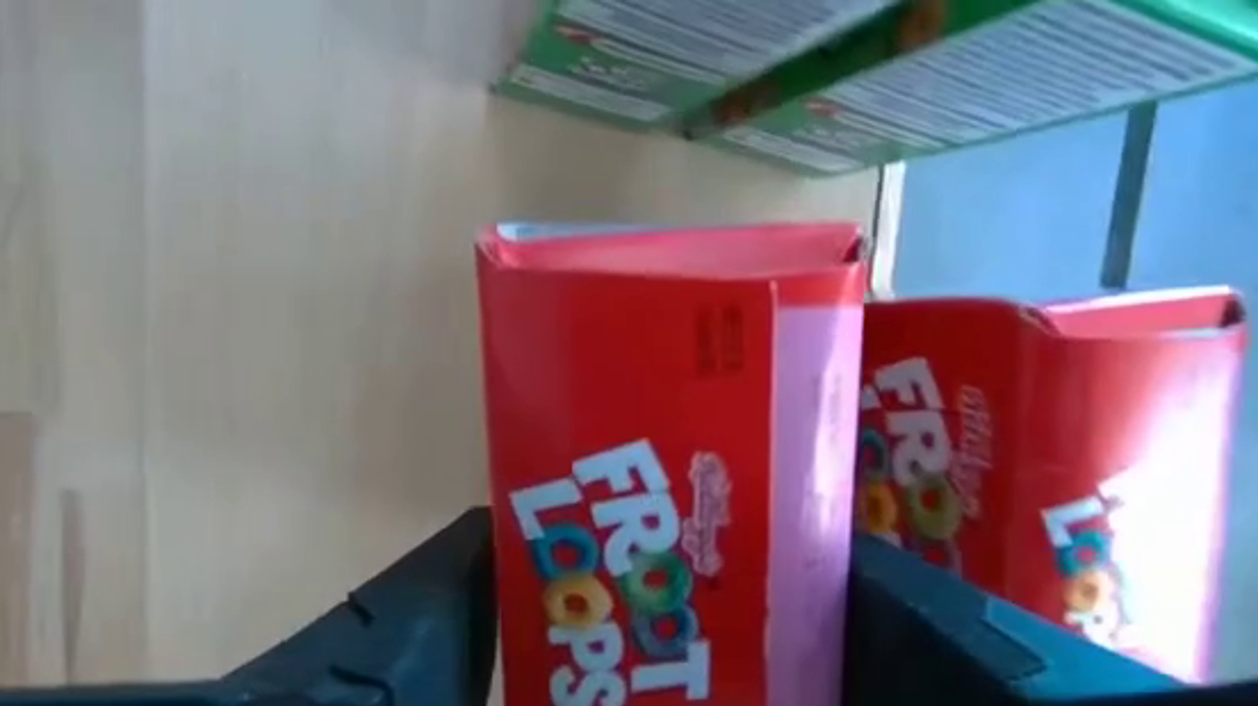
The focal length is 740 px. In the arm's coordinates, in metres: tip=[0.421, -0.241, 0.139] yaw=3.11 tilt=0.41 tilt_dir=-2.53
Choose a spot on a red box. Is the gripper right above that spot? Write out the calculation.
Red box: at (639, 502)
Where the gripper would land: (655, 535)
Error right in the picture ≈ -0.016 m
Error up in the picture ≈ 0.013 m
Picture right, in the arm's axes = (cos(yaw), sin(yaw)) = (cos(3.11), sin(3.11)) = (-1.000, 0.032)
Picture up, in the arm's axes = (-sin(yaw), cos(yaw)) = (-0.032, -1.000)
Move = error right × picture right + error up × picture up = -0.016 × (-1.000, 0.032) + 0.013 × (-0.032, -1.000) = (0.016, -0.014) m
New position = tip + move = (0.421, -0.241) + (0.016, -0.014) = (0.437, -0.255) m
Distance to move = √(0.016² + (-0.014)²) = 0.021 m
Lined up (within 0.02 m)? 0.021 ≥ 0.02, so no
